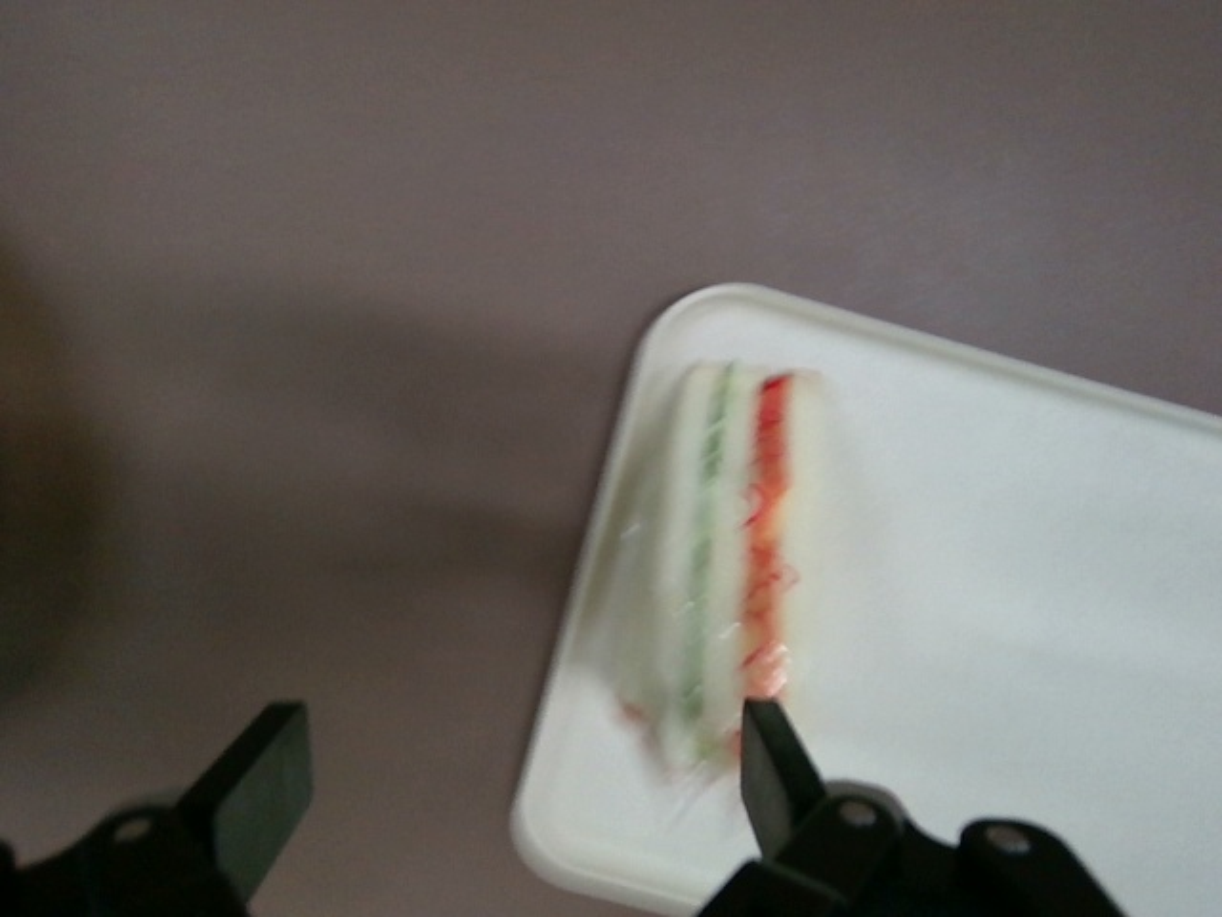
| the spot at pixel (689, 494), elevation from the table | 2.0 inches |
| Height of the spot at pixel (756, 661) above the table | 3.2 inches |
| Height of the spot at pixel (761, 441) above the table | 1.6 inches |
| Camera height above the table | 11.5 inches |
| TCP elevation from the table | 5.7 inches |
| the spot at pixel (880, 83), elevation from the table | 0.0 inches |
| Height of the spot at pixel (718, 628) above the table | 3.1 inches |
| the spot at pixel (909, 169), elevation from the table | 0.0 inches |
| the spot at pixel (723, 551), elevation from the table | 2.6 inches |
